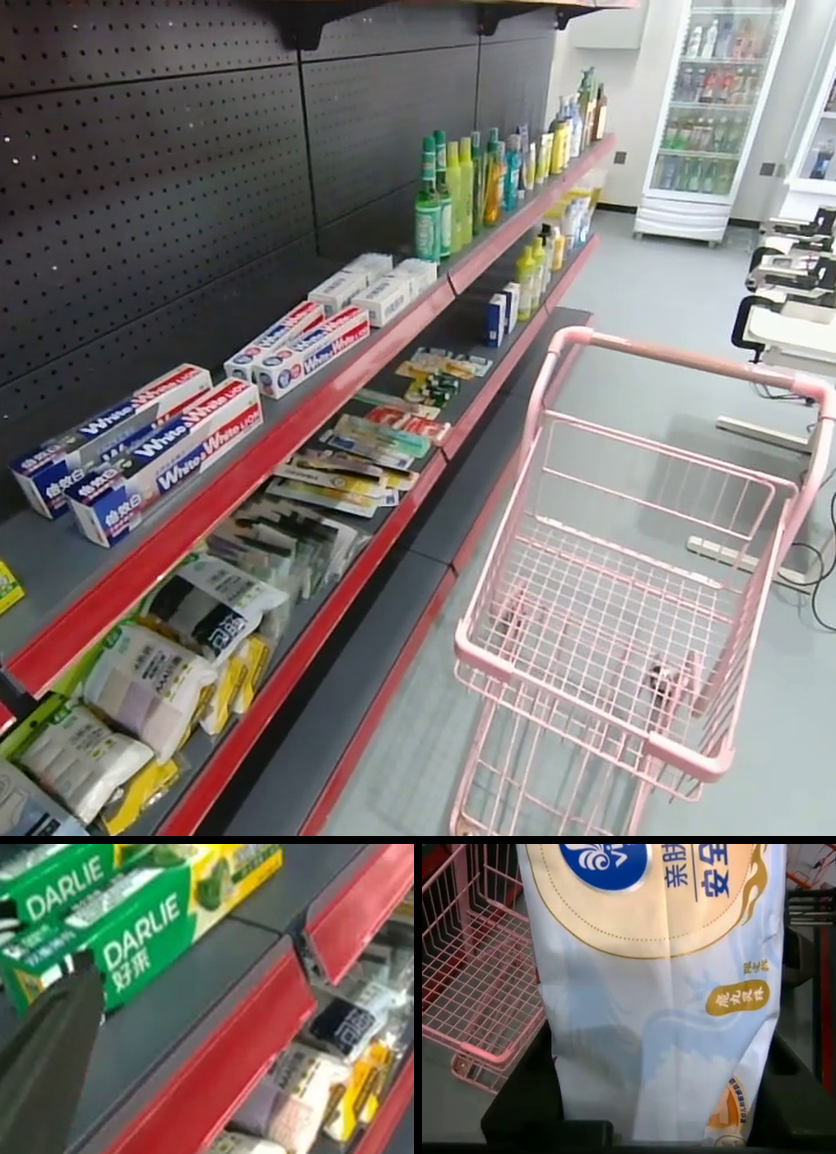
> Checking: how far is pixel (178, 986) from my camera right now?
12.4 in.
> Checking: how far is pixel (384, 973) from my camera right now?
34.2 in.
> Checking: how far is the shelf @ (235, 964) from my camera right now?
12.6 in.
> Checking: how far is pixel (46, 1038) from my camera right now?
4.3 in.
> Checking: how far is pixel (156, 1026) from my camera right now?
11.6 in.
> Checking: how far is pixel (209, 886) from my camera right now?
13.1 in.
